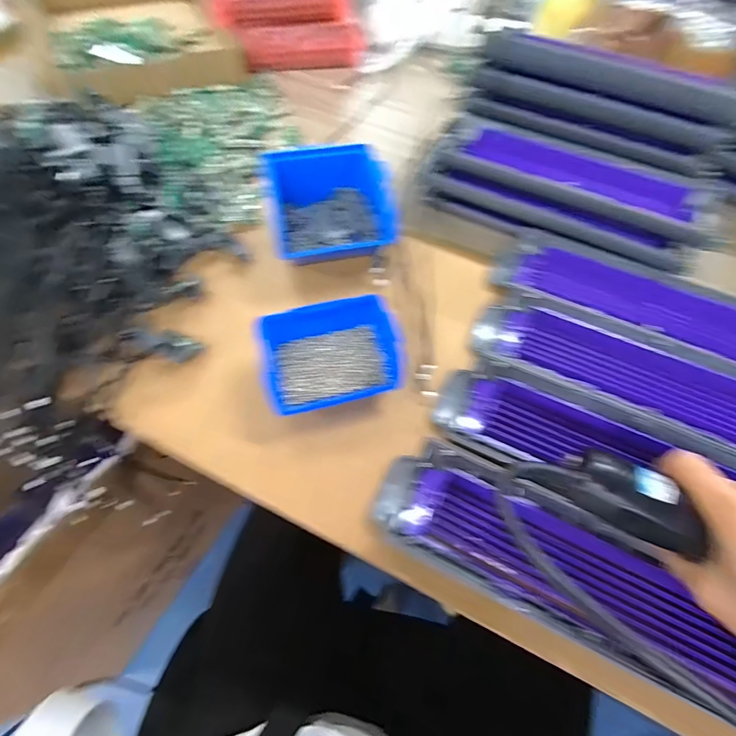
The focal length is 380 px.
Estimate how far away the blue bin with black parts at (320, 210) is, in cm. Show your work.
Endpoints: (267, 206), (397, 206)
True size: about 13.9 cm
Size in the image = 397 - 267 = 130 px
Distance = focal length * true size / size in the image = 380 * 13.9 / 130 = 40.6 cm
